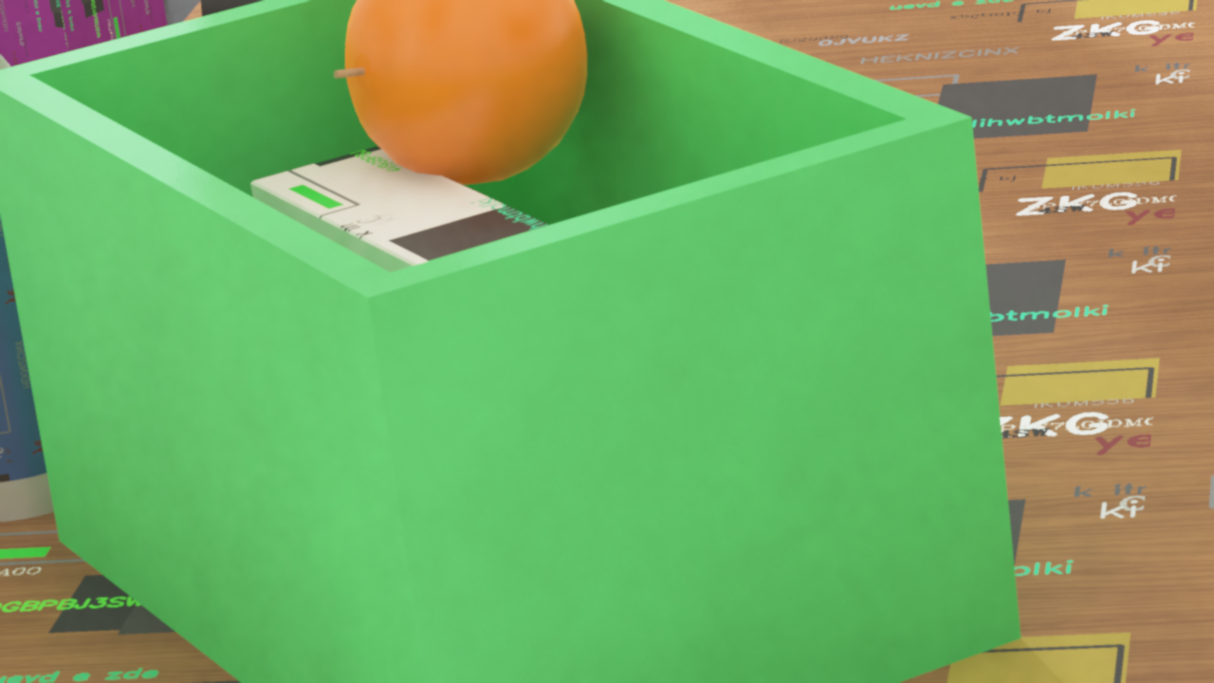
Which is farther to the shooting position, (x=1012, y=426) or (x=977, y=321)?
(x=1012, y=426)

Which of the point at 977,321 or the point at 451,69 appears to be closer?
the point at 977,321

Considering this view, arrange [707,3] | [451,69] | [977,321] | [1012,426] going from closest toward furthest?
[977,321] → [451,69] → [1012,426] → [707,3]

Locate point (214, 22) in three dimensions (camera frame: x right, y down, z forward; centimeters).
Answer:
(-13.3, -10.9, 145.8)

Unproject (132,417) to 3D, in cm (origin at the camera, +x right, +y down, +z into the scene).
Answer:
(-15.3, 2.5, 138.5)

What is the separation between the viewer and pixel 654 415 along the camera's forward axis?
1.236 m

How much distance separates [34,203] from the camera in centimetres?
141.3

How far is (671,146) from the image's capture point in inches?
55.54

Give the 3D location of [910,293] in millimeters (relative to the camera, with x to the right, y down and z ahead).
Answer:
(90, -14, 1269)

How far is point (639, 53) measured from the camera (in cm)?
141.2

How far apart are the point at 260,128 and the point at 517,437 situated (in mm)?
292

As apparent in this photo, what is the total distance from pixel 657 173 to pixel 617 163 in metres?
0.028

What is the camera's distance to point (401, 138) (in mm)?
1400

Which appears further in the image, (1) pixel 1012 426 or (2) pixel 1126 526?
(1) pixel 1012 426

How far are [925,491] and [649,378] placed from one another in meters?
0.108

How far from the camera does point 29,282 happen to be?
144.0 cm

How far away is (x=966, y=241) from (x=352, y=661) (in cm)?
22.1

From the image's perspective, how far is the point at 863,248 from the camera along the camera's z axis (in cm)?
125.6

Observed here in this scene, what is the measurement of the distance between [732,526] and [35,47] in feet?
2.180

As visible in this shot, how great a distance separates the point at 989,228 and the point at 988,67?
0.679 feet

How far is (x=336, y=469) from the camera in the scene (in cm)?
123.7

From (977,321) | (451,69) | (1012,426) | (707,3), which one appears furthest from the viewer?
(707,3)

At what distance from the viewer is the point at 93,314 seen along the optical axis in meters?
1.391
